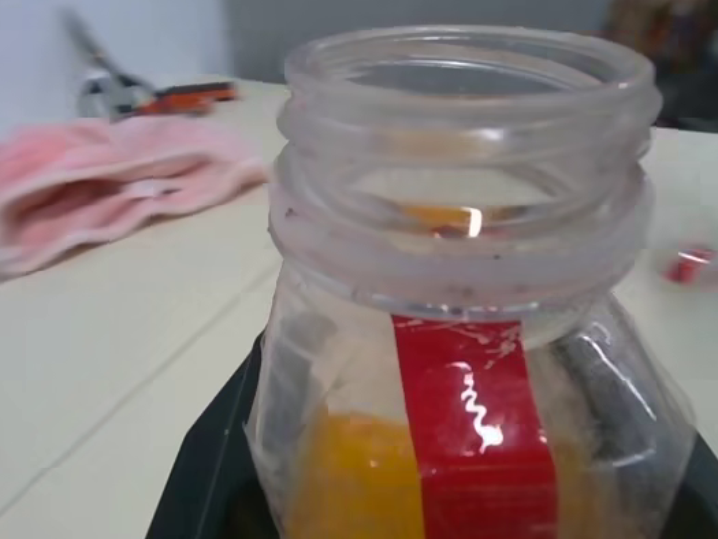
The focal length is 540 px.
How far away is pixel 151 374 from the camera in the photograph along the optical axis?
0.897 ft

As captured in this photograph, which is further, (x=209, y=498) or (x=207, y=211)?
(x=207, y=211)

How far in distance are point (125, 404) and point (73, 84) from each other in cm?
47.6

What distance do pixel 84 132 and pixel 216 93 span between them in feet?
0.846

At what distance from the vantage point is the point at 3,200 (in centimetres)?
36.3

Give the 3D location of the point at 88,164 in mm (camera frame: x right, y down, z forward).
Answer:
(-200, -77, 402)

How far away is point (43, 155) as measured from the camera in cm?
41.1

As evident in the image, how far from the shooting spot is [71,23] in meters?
0.583

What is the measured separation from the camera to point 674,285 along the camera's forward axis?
302 millimetres

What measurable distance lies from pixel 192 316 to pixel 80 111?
0.405 metres

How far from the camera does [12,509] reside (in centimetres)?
21.1

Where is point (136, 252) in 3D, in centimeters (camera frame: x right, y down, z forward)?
(-15.5, -1.2, 37.9)

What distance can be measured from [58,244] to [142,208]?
0.212 feet

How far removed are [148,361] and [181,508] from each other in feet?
0.787

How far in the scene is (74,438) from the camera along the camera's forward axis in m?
0.240

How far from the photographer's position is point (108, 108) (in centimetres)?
57.7

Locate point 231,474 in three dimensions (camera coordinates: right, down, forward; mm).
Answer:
(-15, 24, 62)

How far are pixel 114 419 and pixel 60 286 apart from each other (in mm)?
137

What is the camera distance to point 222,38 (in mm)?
817
